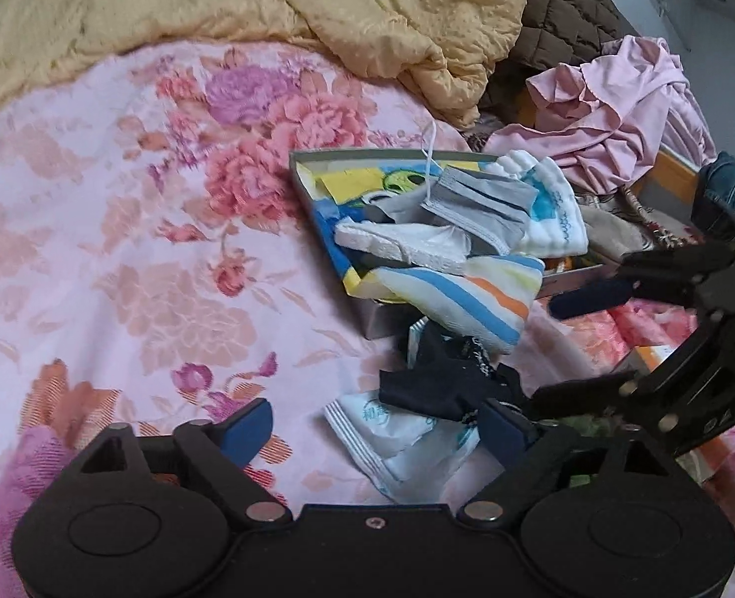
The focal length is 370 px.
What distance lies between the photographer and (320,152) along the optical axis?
1.313ft

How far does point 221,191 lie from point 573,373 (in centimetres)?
35.7

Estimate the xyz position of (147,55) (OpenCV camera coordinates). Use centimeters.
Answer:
(-29.5, -32.9, 35.2)

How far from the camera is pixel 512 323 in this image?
0.784 ft

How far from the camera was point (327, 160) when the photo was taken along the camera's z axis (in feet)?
1.345

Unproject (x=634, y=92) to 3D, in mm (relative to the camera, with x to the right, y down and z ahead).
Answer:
(442, -353, 431)

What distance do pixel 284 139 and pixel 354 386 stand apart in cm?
33.1

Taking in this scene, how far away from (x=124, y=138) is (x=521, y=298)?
39.1cm

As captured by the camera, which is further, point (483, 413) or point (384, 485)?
point (384, 485)

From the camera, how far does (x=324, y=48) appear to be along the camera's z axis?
485mm

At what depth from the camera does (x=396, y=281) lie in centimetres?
22.5

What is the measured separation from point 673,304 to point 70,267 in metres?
0.362

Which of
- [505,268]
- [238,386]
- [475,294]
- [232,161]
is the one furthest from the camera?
[232,161]

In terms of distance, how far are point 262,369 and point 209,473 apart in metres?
0.135

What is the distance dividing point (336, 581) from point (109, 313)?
0.195 metres

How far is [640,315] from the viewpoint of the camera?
0.980 feet

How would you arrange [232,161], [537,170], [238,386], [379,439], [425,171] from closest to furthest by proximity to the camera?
[379,439] < [238,386] < [537,170] < [232,161] < [425,171]

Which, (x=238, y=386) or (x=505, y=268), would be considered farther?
(x=505, y=268)

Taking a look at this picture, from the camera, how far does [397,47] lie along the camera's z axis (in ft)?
1.501

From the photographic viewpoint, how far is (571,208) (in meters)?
0.305

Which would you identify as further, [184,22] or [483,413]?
[184,22]

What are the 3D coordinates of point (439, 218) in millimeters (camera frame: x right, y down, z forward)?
(61, -69, 309)

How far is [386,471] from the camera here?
16.0cm
